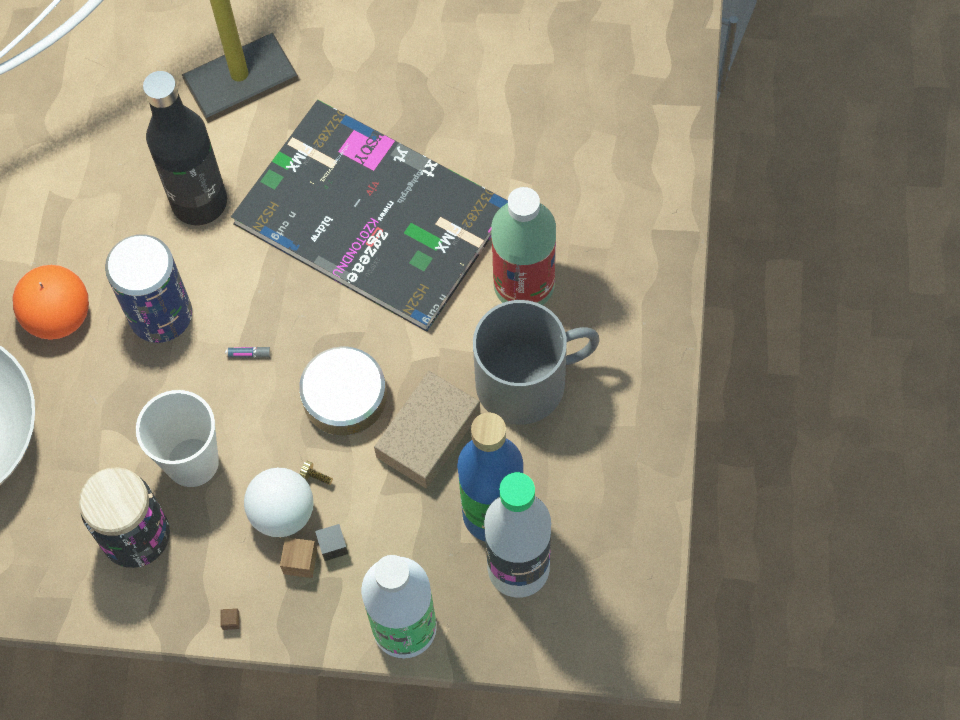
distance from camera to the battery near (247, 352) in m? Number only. 1.89
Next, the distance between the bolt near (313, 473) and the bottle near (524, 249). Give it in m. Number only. 0.30
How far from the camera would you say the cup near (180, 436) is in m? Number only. 1.85
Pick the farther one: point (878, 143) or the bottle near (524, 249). point (878, 143)
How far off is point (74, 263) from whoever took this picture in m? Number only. 1.94
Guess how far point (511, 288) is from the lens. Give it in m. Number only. 1.86
